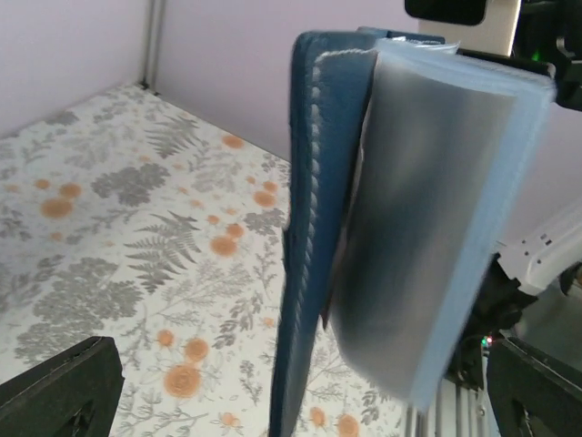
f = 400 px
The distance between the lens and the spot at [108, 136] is 28 inches.
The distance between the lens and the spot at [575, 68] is 10 inches.
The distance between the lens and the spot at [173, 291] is 20 inches.
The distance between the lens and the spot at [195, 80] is 34 inches.
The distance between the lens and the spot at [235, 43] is 32 inches.
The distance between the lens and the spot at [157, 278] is 21 inches.
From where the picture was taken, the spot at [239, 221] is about 26 inches away.
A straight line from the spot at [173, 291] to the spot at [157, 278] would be 1 inch long.
